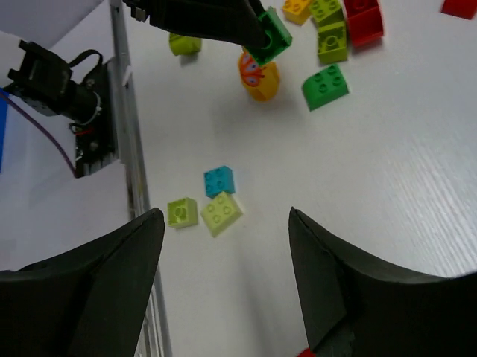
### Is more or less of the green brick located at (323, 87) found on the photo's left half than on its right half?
less

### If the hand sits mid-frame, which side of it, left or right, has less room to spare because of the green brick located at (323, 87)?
right

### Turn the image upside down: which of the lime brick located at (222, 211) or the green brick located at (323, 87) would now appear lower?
the green brick

